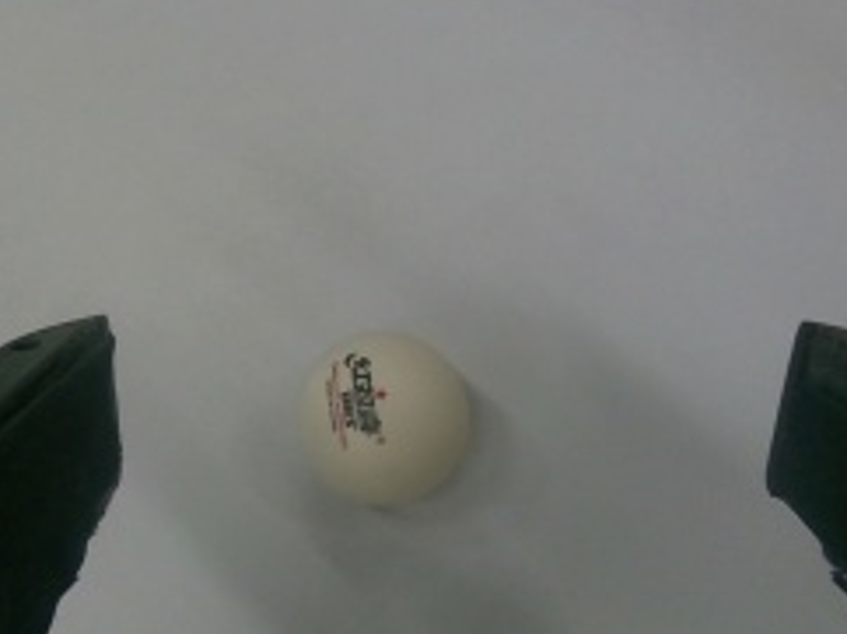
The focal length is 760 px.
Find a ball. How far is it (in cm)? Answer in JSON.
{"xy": [386, 418], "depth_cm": 16.0}
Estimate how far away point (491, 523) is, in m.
0.188
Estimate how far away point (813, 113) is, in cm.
24.1
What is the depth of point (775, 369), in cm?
20.3
